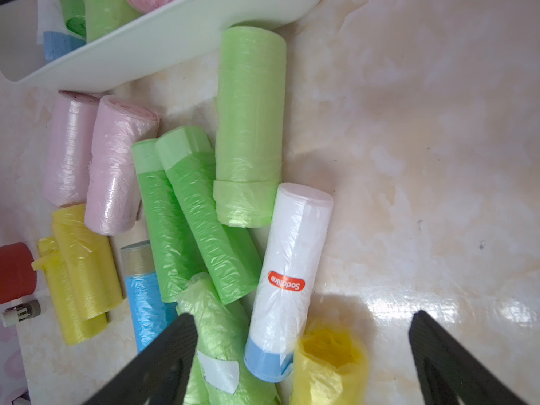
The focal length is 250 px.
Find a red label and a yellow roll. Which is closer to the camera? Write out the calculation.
Red label: pixel (292, 284), depth ~ 18.1 cm
Yellow roll: pixel (79, 329), depth ~ 31.4 cm
Comparison: 18.1 < 31.4
Closer: red label
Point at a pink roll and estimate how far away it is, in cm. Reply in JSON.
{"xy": [125, 123], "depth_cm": 23.8}
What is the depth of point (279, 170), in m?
0.199
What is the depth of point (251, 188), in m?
0.182
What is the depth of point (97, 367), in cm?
37.7
